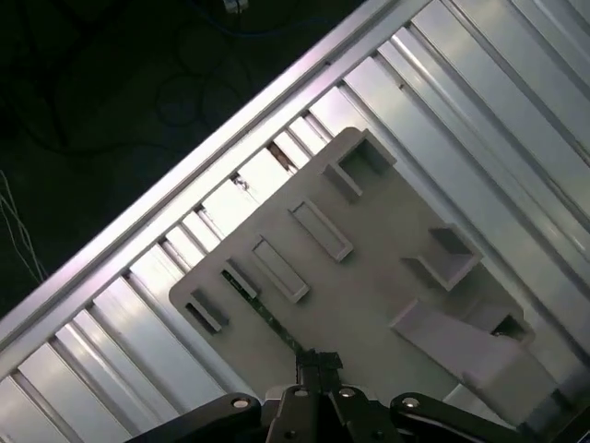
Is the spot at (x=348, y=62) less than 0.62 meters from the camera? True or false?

True

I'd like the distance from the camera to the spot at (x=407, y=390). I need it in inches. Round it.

12 inches

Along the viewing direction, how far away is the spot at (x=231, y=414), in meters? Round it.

0.10 meters

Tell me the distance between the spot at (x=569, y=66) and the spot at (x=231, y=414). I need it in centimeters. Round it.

39 centimeters

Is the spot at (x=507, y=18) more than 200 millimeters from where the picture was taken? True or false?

True

